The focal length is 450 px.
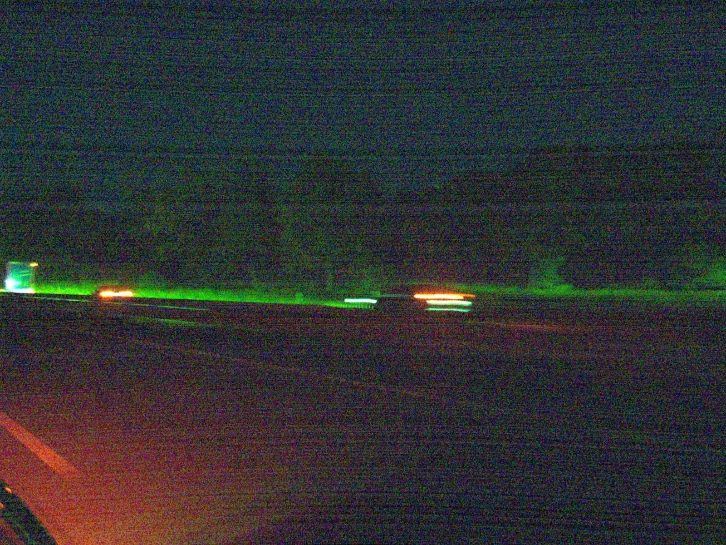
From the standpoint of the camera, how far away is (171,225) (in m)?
56.4

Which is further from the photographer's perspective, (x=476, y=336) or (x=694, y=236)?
(x=694, y=236)

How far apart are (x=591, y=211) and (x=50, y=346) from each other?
62.7 metres

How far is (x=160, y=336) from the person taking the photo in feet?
36.8

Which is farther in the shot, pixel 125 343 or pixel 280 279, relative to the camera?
pixel 280 279

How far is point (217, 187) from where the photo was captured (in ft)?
195

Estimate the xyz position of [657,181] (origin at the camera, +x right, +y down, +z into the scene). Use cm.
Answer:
(2273, -678, 3489)

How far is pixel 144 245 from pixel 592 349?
8063cm

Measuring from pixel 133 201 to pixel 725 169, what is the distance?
3686 inches

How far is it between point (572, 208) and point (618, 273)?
7.13 metres

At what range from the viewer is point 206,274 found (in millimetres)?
61347

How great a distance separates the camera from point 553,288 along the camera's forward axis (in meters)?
37.6

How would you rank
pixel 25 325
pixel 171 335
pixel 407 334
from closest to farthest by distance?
1. pixel 407 334
2. pixel 171 335
3. pixel 25 325

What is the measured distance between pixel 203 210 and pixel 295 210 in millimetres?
26865

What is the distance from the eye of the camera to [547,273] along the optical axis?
126 feet

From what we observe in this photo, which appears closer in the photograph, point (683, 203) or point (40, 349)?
point (40, 349)

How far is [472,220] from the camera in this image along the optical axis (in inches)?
1674

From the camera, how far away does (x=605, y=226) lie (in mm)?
59537

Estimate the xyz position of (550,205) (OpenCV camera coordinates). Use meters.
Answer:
(16.17, -5.63, 38.93)

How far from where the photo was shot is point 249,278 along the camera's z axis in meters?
59.4

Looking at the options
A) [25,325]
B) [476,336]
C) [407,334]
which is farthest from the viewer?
[25,325]

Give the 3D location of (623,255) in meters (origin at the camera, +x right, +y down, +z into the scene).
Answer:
(24.08, -1.48, 41.83)

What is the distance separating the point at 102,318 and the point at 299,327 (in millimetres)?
12492
